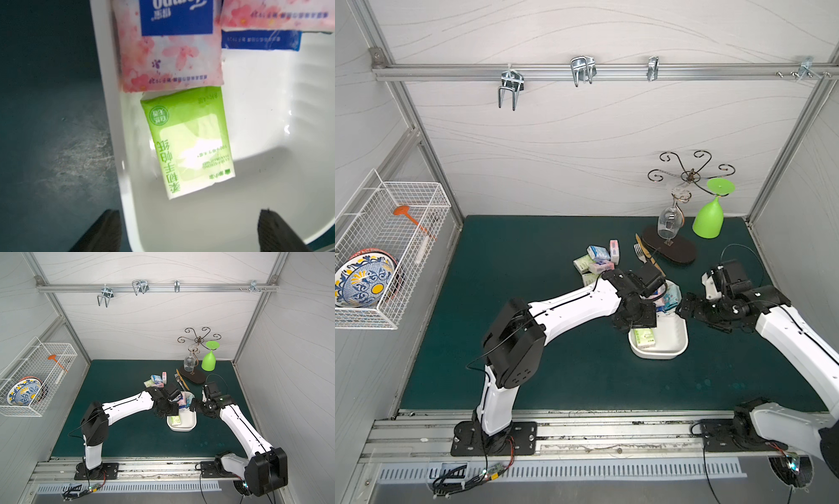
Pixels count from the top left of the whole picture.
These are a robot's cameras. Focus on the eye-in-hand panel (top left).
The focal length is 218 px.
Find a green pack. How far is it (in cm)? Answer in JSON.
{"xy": [188, 141], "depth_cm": 14.0}
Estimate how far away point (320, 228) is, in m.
0.178
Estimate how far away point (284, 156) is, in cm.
21.1
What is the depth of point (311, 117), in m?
0.184
